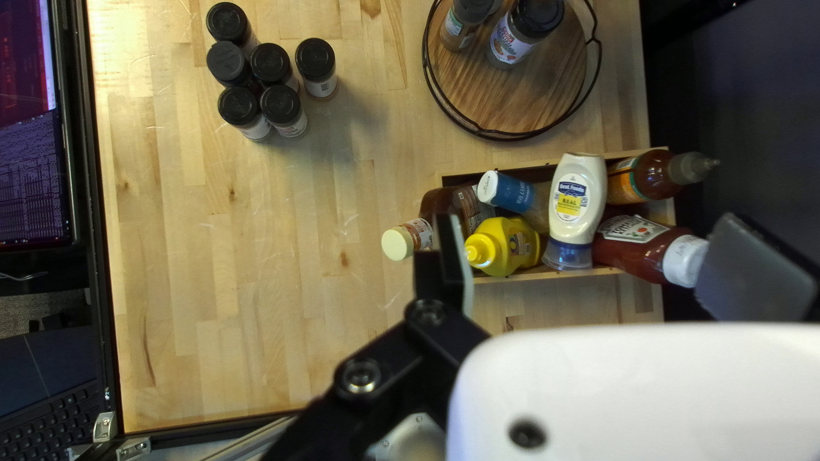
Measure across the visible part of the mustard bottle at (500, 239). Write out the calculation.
Real size: about 7.2 cm
Edges: (494, 217), (510, 274)
Size in the image = sqrt((510 - 494)^2 + (274 - 217)^2) = 59 px
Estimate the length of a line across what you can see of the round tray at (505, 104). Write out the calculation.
Real size: about 25.2 cm
Edges: (423, 70), (599, 70)
Size in the image = 599 - 423 = 176 px
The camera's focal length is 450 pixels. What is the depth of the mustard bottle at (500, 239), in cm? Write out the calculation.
Depth = focal length * real size / size in the image = 450 * 7.2 / 59 = 54.9 cm
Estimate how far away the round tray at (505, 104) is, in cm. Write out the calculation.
Depth = focal length * real size / size in the image = 450 * 25.2 / 176 = 64.4 cm
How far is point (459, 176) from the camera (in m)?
0.569
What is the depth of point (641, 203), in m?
0.560
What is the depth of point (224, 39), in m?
0.498
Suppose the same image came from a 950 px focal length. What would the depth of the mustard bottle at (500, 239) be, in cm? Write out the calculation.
Depth = focal length * real size / size in the image = 950 * 7.2 / 59 = 115.9 cm
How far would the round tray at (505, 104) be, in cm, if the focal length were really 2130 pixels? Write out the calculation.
Depth = focal length * real size / size in the image = 2130 * 25.2 / 176 = 305.0 cm
